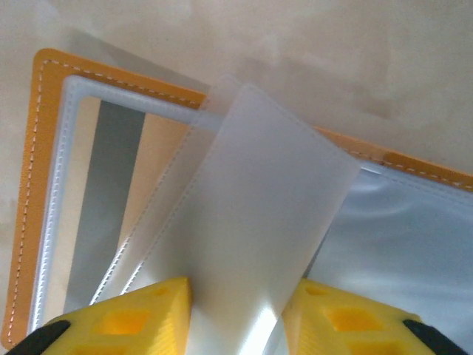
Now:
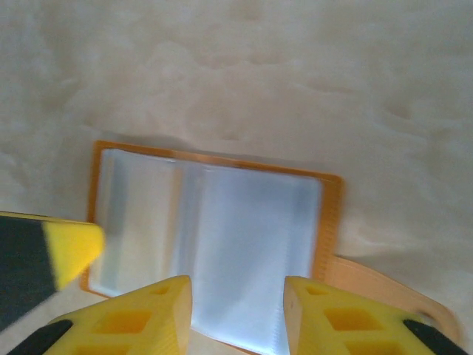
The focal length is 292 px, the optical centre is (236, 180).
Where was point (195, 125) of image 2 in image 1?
[304, 63]
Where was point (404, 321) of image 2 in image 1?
on the gripper
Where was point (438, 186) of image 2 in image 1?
out of view
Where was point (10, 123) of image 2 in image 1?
out of view
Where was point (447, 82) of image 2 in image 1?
out of view
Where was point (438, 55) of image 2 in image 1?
out of view
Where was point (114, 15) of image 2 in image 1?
out of view
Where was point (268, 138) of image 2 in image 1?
[456, 136]
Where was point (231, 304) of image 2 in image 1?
out of view
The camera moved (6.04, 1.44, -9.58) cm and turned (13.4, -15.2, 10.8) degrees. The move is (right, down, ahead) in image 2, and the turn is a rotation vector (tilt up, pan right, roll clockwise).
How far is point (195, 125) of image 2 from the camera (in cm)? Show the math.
In image 1: (304, 63)
Lens distortion: small
Corrected for the turn = (304, 63) rotated by (-13.4, 15.2, -10.8) degrees = (366, 112)
Parallax in x = 366 - 195 = 171 px
Pixels from centre = 366 - 236 = 130 px
Depth = (focal length × move right - pixels from centre × move ahead) / parallax = (292 × 6.04 - 130 × (-9.58)) / 171 = (1763.68 - (-1245.4)) / 171 = 3009.08 / 171 = 17.6 cm
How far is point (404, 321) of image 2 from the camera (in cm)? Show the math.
In image 1: it moves with the camera, so can't triangulate
Depth ≈ 6.3 cm
